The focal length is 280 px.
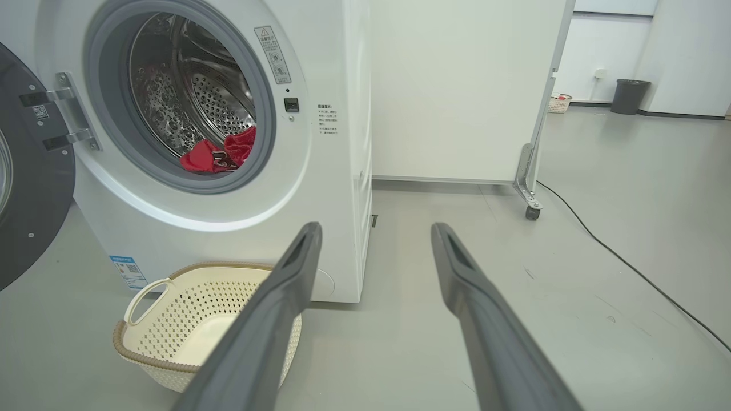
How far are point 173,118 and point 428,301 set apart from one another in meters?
0.759

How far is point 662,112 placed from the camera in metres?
2.266

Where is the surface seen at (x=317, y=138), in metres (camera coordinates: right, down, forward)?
(-0.070, -0.096, 0.423)

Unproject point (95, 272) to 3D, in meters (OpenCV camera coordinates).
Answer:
(-0.729, 0.190, 0.733)

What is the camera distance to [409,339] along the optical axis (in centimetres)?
55.8

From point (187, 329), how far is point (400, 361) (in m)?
0.421

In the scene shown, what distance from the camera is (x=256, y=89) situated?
40.6 centimetres

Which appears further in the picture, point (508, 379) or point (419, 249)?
point (419, 249)

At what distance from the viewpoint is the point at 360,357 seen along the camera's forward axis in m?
0.524

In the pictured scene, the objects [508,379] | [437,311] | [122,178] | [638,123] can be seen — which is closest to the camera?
[508,379]

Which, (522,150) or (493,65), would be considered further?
(522,150)

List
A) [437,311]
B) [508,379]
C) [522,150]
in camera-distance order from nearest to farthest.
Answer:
[508,379], [437,311], [522,150]

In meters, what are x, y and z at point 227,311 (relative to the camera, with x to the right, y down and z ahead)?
(-0.291, 0.233, 0.593)

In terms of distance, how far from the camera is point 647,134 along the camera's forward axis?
1.810 meters

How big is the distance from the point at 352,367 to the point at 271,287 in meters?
0.515

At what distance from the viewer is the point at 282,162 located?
0.466 meters

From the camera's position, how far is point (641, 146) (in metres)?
1.587

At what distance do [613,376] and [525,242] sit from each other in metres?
0.406

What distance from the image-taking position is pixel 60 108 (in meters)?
0.416

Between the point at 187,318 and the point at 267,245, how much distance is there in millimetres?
226

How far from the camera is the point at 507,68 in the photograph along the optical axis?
846 mm

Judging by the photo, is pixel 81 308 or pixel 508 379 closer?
pixel 508 379

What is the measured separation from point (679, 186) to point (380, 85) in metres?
1.365
